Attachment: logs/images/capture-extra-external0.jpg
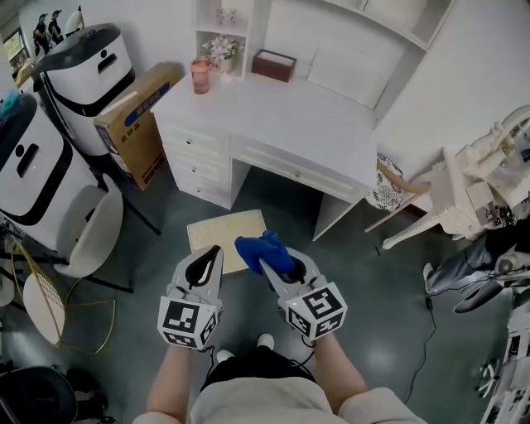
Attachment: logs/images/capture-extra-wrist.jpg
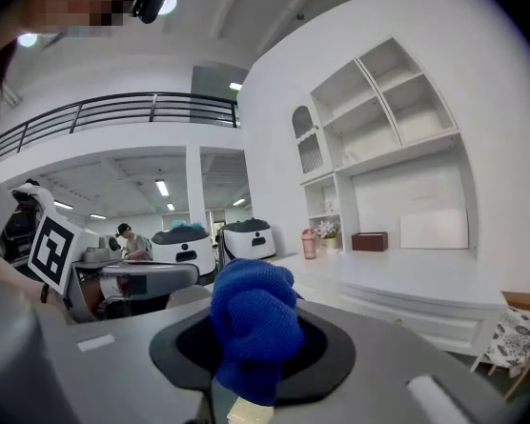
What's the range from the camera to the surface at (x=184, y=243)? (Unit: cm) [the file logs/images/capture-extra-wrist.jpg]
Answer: 101.8 centimetres
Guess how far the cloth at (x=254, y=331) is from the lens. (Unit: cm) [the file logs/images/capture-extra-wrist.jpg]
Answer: 5.2 centimetres
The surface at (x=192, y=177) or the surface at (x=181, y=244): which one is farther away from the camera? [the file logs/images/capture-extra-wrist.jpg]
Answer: The surface at (x=192, y=177)
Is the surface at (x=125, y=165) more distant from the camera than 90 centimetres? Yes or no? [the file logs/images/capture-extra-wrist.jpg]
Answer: Yes
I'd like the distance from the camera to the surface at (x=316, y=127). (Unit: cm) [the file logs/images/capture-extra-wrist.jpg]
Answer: 91.6 centimetres
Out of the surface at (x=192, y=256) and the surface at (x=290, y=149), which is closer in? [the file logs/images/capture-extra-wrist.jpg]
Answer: The surface at (x=192, y=256)
